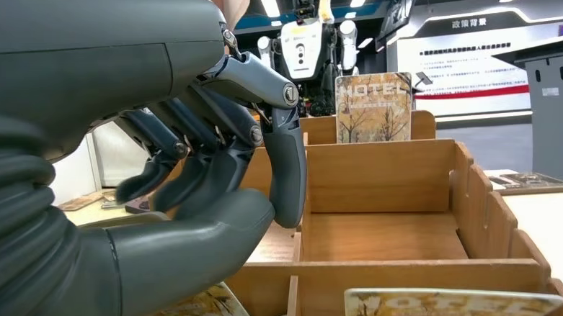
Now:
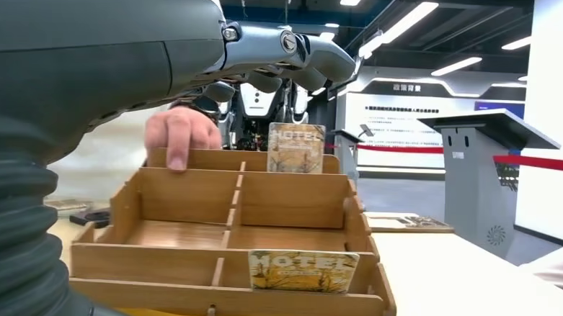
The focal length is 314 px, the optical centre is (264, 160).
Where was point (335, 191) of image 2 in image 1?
[435, 162]
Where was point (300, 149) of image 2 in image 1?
[378, 107]
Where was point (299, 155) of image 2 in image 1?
[378, 115]
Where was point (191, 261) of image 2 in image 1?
[254, 284]
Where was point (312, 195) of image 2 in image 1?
[403, 168]
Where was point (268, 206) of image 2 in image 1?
[344, 188]
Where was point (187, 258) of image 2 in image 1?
[249, 281]
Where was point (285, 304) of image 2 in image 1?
out of view
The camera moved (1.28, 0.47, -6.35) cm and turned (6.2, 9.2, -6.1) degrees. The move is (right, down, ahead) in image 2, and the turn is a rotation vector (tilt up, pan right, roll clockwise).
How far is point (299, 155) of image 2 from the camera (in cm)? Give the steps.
Same point in image 1: (378, 115)
Lens distortion: small
Corrected for the turn = (378, 115) rotated by (-6.2, -9.2, 6.1) degrees = (325, 160)
Parallax in x = 325 - 299 = 26 px
Pixels from centre = 325 - 264 = 61 px
Depth = (focal length * move right - pixels from centre * move ahead) / parallax = (314 * 1.28 - 61 * (-6.35)) / 26 = (401.92 - (-387.35)) / 26 = 789.27 / 26 = 30.4 cm
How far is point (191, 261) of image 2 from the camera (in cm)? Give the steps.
Same point in image 1: (254, 284)
Lens distortion: small
Corrected for the turn = (254, 284) rotated by (-6.2, -9.2, 6.1) degrees = (185, 324)
Parallax in y = 324 - 261 = 63 px
Pixels from centre = 324 - 160 = 164 px
Depth = (focal length * move down - pixels from centre * move ahead) / parallax = (314 * 0.47 - 164 * (-6.35)) / 63 = (147.58 - (-1041.4)) / 63 = 1188.98 / 63 = 18.9 cm
